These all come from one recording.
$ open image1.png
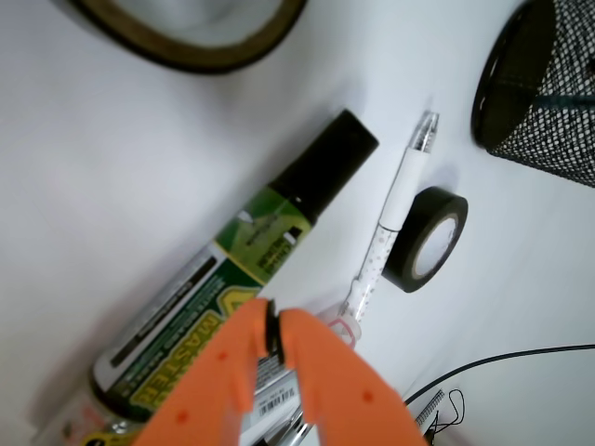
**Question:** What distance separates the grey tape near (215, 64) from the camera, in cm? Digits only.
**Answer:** 5.5

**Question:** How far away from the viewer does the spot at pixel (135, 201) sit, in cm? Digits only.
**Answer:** 7.5

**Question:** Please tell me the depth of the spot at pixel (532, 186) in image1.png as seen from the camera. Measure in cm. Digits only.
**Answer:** 33.5

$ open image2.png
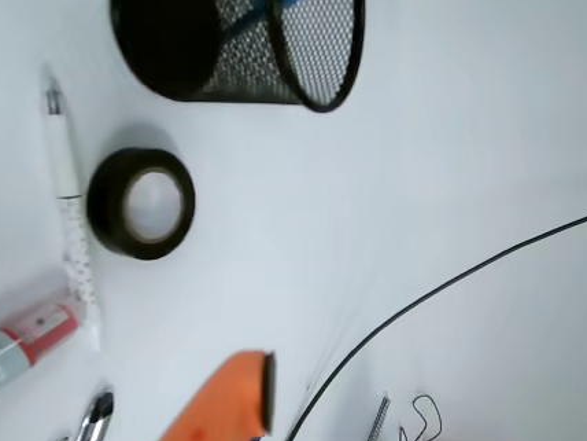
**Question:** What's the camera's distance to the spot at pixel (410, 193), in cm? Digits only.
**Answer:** 67.4

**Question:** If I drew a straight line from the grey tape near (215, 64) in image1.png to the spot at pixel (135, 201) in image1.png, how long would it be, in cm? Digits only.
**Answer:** 3.9

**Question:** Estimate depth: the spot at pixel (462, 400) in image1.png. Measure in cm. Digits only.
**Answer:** 82.9

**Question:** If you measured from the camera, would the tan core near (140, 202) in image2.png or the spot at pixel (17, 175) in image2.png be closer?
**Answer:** spot at pixel (17, 175) in image2.png

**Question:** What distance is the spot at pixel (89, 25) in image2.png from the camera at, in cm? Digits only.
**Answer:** 24.0

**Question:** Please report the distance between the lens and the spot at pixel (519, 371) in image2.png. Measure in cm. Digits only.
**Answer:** 77.8

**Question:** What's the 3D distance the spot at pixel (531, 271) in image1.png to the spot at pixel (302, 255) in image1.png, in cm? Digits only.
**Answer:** 59.6

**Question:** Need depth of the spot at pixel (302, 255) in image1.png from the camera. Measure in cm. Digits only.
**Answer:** 12.7

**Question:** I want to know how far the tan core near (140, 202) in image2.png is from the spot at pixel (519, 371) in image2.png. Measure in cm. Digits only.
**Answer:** 75.2

